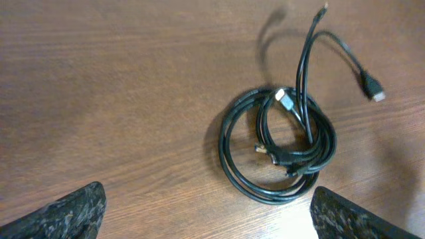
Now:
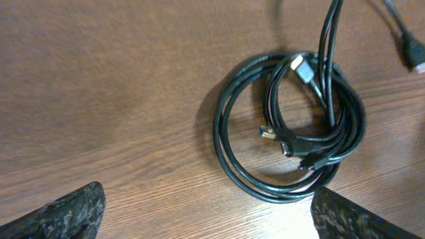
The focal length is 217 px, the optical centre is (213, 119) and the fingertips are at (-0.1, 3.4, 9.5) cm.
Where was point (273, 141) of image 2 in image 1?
[265, 156]
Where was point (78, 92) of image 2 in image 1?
[113, 119]
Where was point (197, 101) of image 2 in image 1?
[205, 125]
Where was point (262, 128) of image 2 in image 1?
[256, 145]
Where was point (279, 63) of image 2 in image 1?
[267, 95]
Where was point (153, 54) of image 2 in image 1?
[170, 90]
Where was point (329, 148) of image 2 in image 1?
[309, 160]
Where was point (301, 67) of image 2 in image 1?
[284, 98]
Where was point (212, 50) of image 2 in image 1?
[215, 86]
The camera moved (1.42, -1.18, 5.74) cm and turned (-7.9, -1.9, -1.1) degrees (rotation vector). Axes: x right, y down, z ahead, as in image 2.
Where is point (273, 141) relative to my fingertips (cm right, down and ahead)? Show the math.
In image 1: (265, 156)
Lens distortion: small, but there's too little parallax to triangulate reliably
Depth by eye ≈ 21.7 cm
Right of the camera = (x - centre x) × depth / focal length = (273 - 213) × 21.7 / 217 = 6.0 cm
Down from the camera = (y - centre y) × depth / focal length = (141 - 119) × 21.7 / 217 = 2.2 cm
Offset = (right, down, depth) - fingertips = (6.0, 2.2, 21.7) - (-0.1, 3.4, 9.5) = (6.1, -1.2, 12.2) cm
Would closing now pinch that exact spot? no
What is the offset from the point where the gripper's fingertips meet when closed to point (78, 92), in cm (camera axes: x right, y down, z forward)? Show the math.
In image 1: (113, 119)
Lens distortion: small
Corrected for the turn = (113, 119) rotated by (7.9, 1.9, 1.1) degrees = (121, 87)
Disparity in x = 121 - 78 = 43 px
Pixels from centre = 121 - 213 = -92 px
Depth = (focal length × move right - pixels from centre × move ahead) / disparity = (217 × 1.42 - (-92) × 5.74) / 43 = (308.14 - (-528.08)) / 43 = 836.22 / 43 = 19.4 cm
Right of the camera ≈ -12.2 cm
Down from the camera ≈ -2.5 cm
Offset = (right, down, depth) - fingertips = (-12.2, -2.5, 19.4) - (-0.1, 3.4, 9.5) = (-12.1, -5.9, 9.9) cm
Would closing now pinch that exact spot? no
